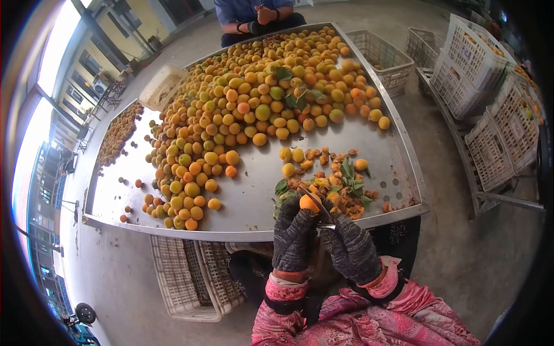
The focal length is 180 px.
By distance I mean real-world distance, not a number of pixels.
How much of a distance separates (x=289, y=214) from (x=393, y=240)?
1.037 feet

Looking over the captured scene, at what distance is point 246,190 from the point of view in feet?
1.686

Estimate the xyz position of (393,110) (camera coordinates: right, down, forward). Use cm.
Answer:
(33.8, -16.2, 43.5)

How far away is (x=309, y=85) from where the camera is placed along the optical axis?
51.2 cm

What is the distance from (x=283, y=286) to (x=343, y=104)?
1.691 feet

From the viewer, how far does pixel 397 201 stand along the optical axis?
38.9 cm

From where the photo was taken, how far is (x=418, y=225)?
36.3cm

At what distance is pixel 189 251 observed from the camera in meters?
0.858

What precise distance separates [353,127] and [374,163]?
14.4cm

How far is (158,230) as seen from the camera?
1.523 ft

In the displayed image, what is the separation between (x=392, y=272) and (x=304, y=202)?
0.205m

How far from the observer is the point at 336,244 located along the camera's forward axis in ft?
0.744

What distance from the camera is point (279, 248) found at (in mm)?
257

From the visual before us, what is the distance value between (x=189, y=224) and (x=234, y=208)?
15.7 cm

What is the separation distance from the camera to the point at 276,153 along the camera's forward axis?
1.871 ft

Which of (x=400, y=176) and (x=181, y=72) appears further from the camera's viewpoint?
(x=181, y=72)

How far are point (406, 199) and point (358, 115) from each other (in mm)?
310

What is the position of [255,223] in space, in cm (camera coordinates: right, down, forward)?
(-7.0, 16.2, 46.8)

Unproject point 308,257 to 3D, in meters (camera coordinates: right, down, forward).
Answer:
(0.047, 0.161, 0.276)
